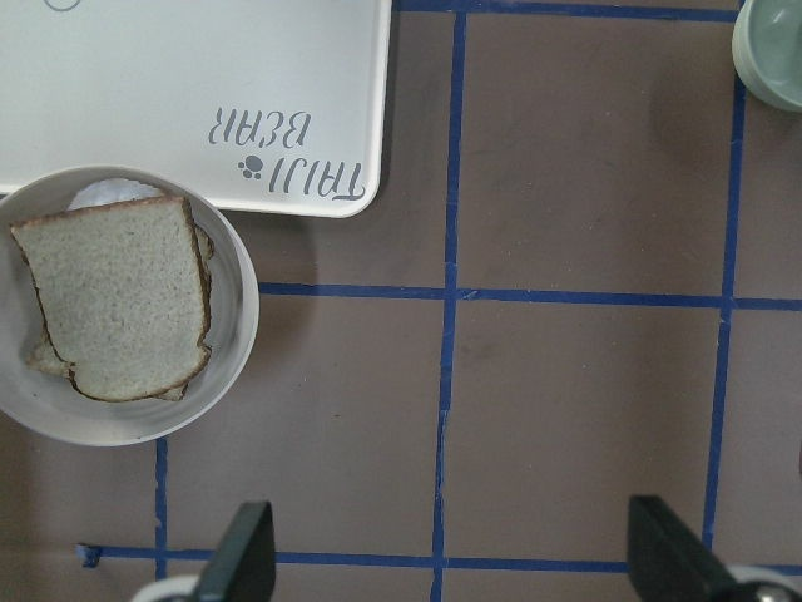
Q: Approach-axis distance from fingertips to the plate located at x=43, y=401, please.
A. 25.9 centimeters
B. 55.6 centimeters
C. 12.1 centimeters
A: A.
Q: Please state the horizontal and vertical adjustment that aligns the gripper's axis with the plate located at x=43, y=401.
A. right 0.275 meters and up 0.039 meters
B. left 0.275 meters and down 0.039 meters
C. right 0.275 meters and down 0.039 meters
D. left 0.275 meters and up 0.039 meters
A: B.
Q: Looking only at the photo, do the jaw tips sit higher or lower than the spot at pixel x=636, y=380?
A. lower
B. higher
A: A.
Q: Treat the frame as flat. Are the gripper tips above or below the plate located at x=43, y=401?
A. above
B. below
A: B.
